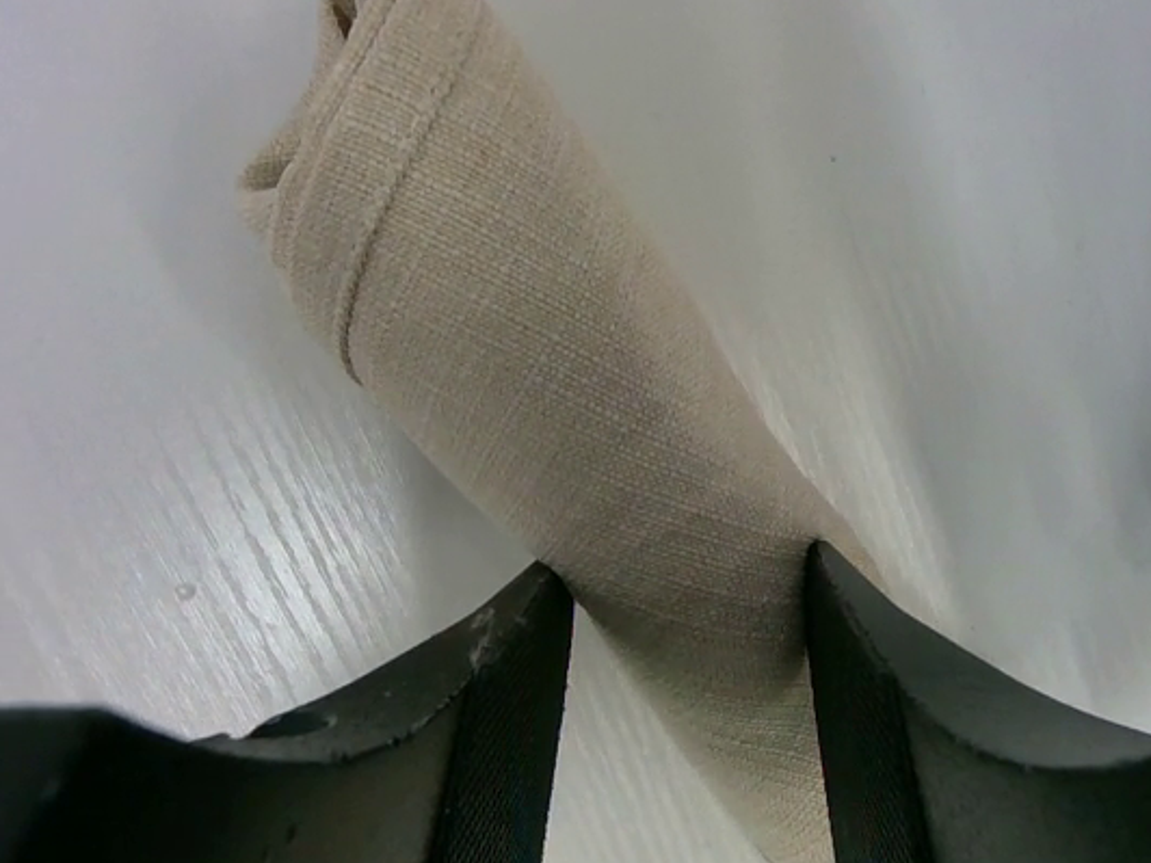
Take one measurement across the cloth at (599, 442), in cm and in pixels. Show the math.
Real size ≈ 4.5 cm
Edges: (493, 517), (722, 358)
Apparent size = √((722 - 493)² + (517 - 358)²) = 279 px
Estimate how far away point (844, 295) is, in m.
0.169
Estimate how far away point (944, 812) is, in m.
0.062
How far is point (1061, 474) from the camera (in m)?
0.189
